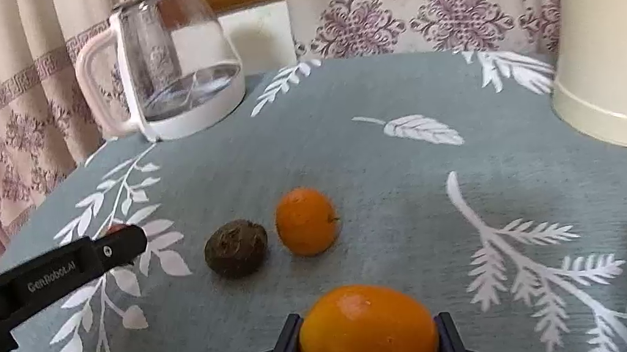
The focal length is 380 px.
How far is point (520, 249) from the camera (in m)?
0.204
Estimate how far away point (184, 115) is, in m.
0.387
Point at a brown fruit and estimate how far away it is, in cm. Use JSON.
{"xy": [237, 249], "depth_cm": 21.8}
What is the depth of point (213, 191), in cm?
29.7
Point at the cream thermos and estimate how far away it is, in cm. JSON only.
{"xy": [621, 32], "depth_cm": 21.9}
